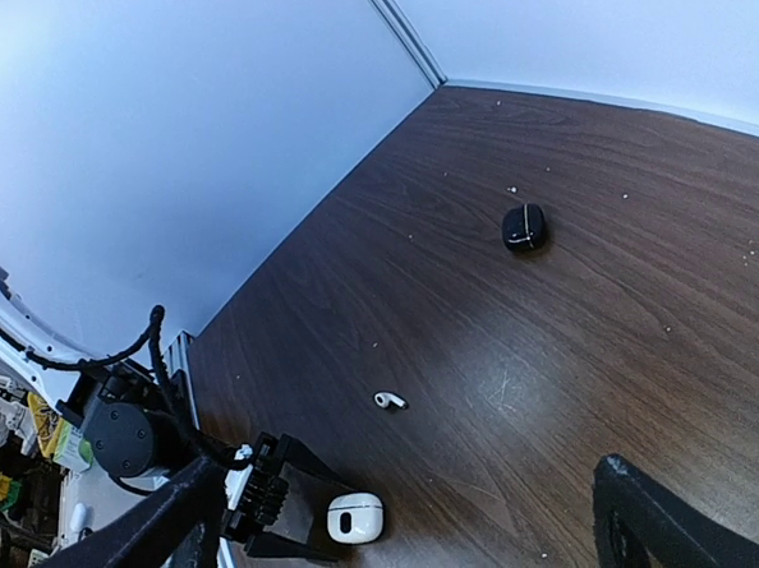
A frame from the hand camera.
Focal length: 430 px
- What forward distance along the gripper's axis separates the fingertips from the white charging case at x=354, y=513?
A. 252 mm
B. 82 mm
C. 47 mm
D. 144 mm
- D. 144 mm
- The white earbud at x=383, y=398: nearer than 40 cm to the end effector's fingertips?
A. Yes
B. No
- A. Yes
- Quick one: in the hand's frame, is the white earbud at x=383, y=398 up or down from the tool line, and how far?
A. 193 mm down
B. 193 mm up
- A. 193 mm down
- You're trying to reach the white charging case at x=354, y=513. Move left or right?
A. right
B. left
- B. left
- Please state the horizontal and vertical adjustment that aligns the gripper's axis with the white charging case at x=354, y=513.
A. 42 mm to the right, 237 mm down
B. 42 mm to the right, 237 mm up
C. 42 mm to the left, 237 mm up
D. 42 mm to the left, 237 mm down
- D. 42 mm to the left, 237 mm down
